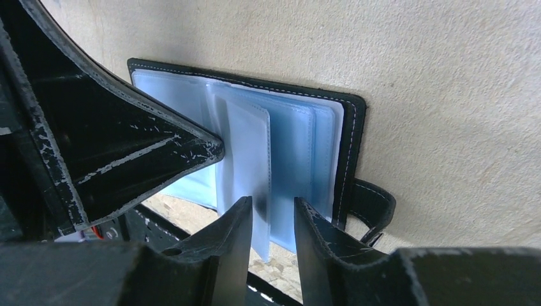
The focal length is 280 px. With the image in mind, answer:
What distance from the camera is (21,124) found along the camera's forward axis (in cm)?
8.4

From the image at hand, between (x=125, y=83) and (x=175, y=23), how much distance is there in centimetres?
5.3

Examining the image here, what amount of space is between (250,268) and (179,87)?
0.148 metres

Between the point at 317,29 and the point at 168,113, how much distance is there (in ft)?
0.256

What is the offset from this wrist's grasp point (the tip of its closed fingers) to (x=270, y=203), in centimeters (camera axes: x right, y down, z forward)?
(-0.1, 0.1, 1.6)

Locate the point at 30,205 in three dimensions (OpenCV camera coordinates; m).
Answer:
(-0.087, 0.017, 0.098)

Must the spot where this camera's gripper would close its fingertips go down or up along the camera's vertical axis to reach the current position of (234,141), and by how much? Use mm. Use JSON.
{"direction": "up", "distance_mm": 35}

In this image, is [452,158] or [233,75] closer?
[452,158]

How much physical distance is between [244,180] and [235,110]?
41 millimetres

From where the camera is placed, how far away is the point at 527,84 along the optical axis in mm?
88

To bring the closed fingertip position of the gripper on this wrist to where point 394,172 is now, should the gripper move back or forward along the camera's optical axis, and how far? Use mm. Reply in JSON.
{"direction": "back", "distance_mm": 24}

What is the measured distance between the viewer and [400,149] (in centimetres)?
11.9

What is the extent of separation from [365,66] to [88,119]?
114 millimetres

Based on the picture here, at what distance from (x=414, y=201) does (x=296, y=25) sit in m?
0.094

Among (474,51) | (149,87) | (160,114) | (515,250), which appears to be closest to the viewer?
(515,250)

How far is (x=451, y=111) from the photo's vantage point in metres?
0.103

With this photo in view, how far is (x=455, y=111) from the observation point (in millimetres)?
102

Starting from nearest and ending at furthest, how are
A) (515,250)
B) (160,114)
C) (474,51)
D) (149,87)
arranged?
(515,250) → (474,51) → (160,114) → (149,87)

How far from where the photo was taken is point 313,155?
0.437 ft

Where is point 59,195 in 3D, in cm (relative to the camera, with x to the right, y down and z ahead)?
(-8.2, 1.4, 10.3)

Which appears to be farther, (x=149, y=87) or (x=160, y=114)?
(x=149, y=87)

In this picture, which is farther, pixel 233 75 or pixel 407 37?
pixel 233 75

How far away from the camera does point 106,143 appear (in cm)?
11.9

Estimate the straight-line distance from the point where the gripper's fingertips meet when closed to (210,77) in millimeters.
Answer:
79

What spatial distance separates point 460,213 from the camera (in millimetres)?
117

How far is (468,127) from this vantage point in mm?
102

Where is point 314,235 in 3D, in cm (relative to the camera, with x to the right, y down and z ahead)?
(1.2, 2.5, 8.9)
